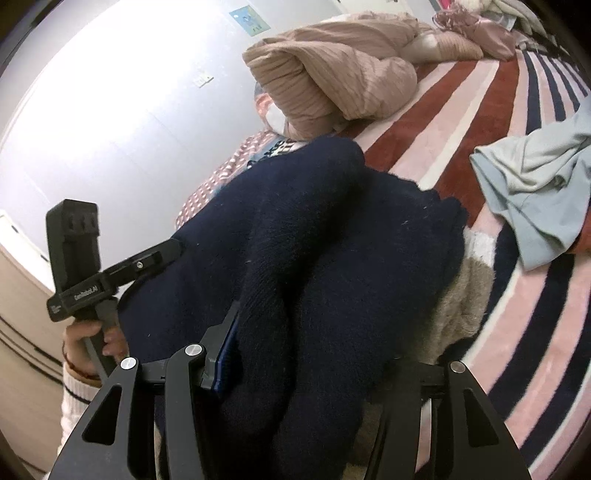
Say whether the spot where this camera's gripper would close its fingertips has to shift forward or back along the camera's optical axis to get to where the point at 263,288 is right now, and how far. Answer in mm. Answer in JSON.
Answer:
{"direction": "back", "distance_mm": 32}

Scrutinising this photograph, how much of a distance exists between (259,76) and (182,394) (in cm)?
48.1

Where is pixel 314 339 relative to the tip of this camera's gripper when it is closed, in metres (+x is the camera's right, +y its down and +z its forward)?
(0.009, 0.001, -0.037)

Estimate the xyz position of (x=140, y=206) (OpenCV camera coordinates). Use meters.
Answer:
(-1.305, -0.389, 1.628)

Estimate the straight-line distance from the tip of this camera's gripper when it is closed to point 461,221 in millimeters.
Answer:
149

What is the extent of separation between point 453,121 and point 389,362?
428 mm

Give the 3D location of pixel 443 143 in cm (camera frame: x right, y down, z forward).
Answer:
(24.1, -17.1, 27.1)

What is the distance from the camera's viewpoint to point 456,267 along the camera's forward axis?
11.6 centimetres

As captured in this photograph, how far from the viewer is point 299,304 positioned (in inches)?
4.17

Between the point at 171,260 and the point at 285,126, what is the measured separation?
1.721ft

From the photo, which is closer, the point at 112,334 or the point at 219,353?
the point at 219,353

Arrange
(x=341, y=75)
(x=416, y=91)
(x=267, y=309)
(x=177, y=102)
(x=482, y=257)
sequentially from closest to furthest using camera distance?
(x=267, y=309) → (x=482, y=257) → (x=341, y=75) → (x=416, y=91) → (x=177, y=102)

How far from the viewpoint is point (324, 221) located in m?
0.124

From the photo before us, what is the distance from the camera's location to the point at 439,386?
6.1 centimetres

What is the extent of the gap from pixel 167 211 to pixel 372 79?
191.1cm

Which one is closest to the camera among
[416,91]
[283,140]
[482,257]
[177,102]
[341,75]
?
[482,257]

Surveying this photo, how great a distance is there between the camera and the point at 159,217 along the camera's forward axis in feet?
5.753

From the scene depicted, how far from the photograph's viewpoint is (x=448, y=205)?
150mm

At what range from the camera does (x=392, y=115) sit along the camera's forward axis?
0.390m

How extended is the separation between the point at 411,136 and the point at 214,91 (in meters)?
2.016

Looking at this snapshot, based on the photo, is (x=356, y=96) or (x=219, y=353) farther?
(x=356, y=96)

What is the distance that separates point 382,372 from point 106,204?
2171mm

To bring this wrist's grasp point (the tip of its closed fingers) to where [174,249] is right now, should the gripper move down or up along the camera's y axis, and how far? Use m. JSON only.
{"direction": "up", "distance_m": 0.038}

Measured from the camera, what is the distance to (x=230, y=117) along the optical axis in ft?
5.861

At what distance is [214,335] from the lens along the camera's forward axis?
0.293 feet

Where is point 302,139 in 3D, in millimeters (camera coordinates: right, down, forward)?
(28, -272, 506)
